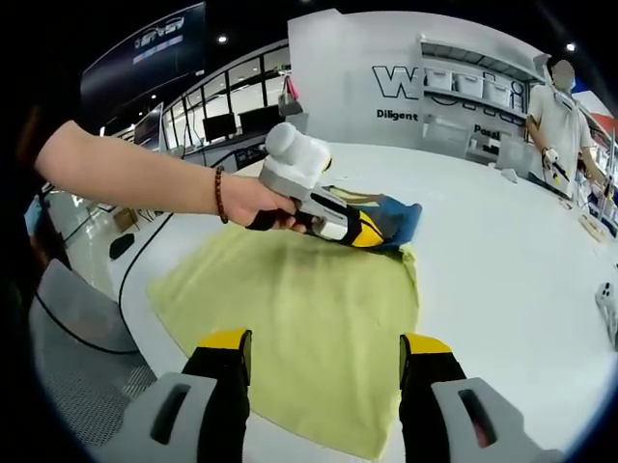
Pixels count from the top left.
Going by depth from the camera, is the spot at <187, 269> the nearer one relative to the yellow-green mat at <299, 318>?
No
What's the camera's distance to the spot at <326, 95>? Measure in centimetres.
217.8 cm
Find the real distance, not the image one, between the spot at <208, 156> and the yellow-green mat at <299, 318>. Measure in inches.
99.7 in
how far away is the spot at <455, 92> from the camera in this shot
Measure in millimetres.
1171 mm
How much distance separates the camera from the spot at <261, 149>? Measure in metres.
2.215 m
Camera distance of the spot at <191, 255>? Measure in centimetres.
30.7 cm
